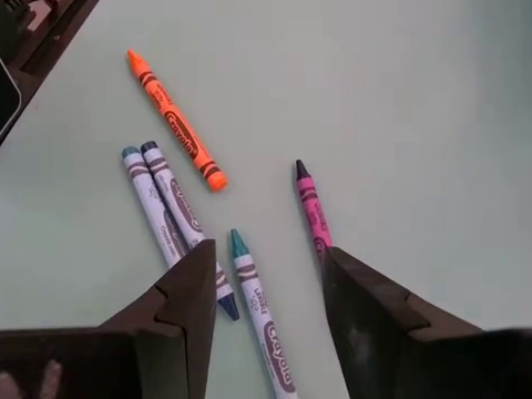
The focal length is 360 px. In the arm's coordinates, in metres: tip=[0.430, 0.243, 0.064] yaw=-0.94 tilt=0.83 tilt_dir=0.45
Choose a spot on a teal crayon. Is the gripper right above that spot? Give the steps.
Teal crayon: at (256, 299)
Where the gripper would land: (236, 298)
Error right in the image ~ 0.009 m
Error up in the image ~ 0.000 m
Image right, in the arm's axes = (cos(yaw), sin(yaw)) = (cos(-0.94), sin(-0.94)) = (0.590, -0.808)
Image up, in the arm's axes = (-sin(yaw), cos(yaw)) = (0.808, 0.590)
Move = error right * image right + error up * image up = 0.009 * (0.590, -0.808) + 0.000 * (0.808, 0.590) = (0.005, -0.007) m
Goal = tip + move = (0.430, 0.243) + (0.005, -0.007) = (0.435, 0.236) m
Distance to move = sqrt(0.005**2 + (-0.007)**2) = 0.009 m
Lined up (within 0.02 m)? 0.009 < 0.02, so yes
